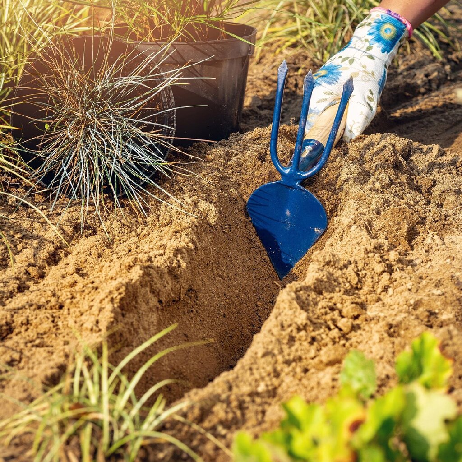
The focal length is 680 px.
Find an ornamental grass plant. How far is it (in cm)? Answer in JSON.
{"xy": [98, 122], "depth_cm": 74.7}
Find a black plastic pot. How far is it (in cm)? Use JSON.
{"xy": [208, 81], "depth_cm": 82.9}
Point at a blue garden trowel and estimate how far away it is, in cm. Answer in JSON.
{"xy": [289, 199], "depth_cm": 76.6}
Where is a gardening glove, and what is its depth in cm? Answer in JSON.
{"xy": [361, 68], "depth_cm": 85.7}
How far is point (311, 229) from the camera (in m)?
0.765
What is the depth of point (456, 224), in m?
0.736
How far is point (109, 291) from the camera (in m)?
0.635
